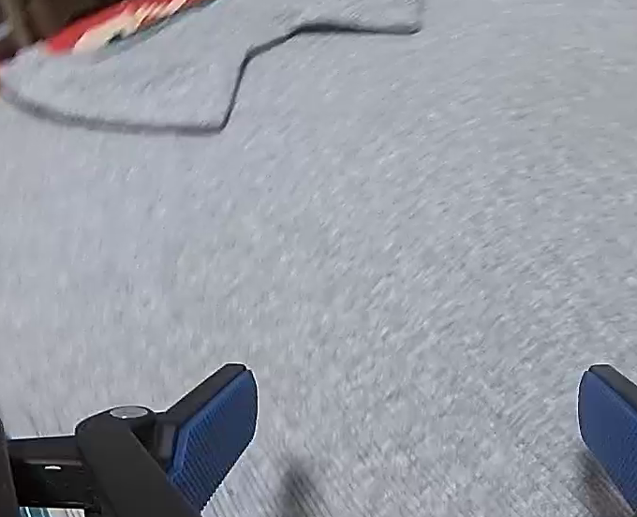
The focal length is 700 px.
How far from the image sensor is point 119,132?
0.339 m

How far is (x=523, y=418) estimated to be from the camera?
0.193 meters

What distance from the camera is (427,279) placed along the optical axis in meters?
0.236

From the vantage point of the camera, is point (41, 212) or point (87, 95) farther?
point (87, 95)

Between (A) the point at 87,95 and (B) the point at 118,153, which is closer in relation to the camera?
(B) the point at 118,153

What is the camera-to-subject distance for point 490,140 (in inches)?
10.94

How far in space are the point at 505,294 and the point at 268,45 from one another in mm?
208

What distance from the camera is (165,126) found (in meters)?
0.328

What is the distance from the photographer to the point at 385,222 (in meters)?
0.258

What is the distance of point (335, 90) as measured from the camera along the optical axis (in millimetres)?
324

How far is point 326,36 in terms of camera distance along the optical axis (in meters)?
0.360

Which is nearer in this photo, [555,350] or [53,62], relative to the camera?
[555,350]

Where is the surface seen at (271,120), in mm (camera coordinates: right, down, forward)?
(-23, -63, 318)

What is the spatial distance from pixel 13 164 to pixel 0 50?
1560mm

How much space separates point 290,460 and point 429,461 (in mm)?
41

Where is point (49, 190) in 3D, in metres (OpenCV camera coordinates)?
(-0.130, -0.031, 0.317)

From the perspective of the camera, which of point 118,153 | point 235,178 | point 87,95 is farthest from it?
point 87,95

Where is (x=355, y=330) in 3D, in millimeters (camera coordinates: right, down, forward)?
(12, 23, 228)

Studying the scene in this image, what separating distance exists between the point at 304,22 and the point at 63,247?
177 mm

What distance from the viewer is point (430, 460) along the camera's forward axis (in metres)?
0.191

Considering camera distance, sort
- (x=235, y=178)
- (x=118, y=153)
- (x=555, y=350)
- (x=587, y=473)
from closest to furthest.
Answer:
(x=587, y=473) → (x=555, y=350) → (x=235, y=178) → (x=118, y=153)

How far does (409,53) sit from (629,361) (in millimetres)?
199

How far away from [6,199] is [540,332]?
253mm
